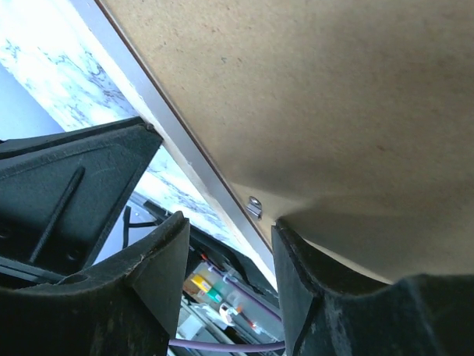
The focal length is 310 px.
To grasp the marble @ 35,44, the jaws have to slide left.
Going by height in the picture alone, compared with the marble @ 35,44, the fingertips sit lower.
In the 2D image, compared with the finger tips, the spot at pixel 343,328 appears lower.
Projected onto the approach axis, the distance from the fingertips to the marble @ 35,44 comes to 0.157 meters.
